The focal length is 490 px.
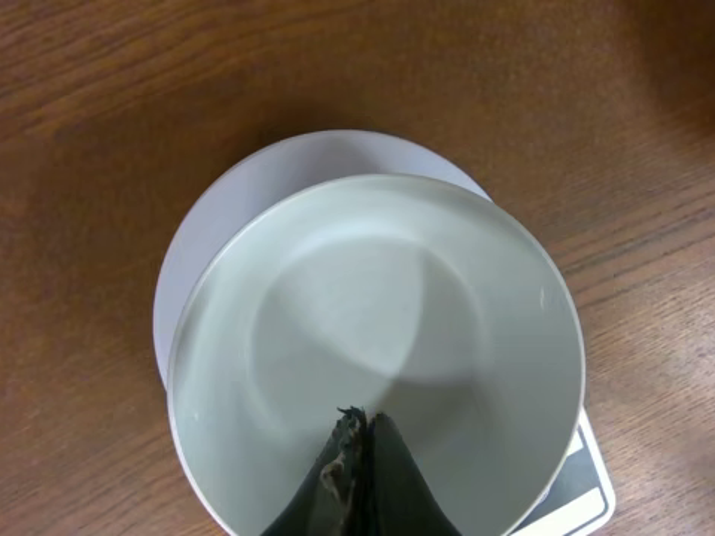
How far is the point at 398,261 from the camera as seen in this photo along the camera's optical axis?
181mm

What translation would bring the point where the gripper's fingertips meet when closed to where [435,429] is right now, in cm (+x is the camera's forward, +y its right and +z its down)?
(8.8, 2.7, 2.8)

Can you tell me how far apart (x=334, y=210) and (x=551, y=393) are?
0.299 ft

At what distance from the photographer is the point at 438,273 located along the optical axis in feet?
0.600

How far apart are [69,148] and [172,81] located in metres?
0.051

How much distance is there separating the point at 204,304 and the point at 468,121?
5.85 inches

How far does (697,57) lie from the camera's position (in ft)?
0.756

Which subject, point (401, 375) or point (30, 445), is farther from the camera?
point (30, 445)

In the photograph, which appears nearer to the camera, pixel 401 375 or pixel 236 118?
pixel 401 375

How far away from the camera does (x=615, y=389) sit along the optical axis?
0.237m

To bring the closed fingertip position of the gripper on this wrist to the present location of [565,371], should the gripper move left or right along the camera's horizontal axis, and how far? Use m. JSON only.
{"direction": "right", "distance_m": 0.062}

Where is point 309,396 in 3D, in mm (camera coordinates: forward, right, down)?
(180, -18, 48)

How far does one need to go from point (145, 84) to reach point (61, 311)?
0.103 m

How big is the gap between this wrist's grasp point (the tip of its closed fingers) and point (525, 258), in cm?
8.1

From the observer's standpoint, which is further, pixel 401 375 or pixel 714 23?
pixel 714 23

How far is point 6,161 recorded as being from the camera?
0.668ft

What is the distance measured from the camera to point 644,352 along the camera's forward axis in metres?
0.237

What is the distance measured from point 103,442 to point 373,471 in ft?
0.617

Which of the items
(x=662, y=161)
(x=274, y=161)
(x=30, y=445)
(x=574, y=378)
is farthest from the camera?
(x=662, y=161)

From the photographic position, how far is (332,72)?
8.42 inches

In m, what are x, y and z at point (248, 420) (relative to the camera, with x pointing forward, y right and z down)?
(0.169, -0.038, 0.053)

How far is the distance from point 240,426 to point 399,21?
18.1 cm

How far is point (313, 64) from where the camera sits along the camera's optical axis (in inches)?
8.39

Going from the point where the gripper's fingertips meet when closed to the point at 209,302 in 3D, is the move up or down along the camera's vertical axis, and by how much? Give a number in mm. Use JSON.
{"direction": "up", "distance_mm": 24}

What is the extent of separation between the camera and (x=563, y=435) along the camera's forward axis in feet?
0.473

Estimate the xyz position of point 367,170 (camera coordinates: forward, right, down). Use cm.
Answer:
(18.0, 0.4, -3.6)

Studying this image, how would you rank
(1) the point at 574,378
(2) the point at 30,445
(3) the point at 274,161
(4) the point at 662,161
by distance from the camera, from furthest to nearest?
(4) the point at 662,161 > (2) the point at 30,445 > (3) the point at 274,161 > (1) the point at 574,378
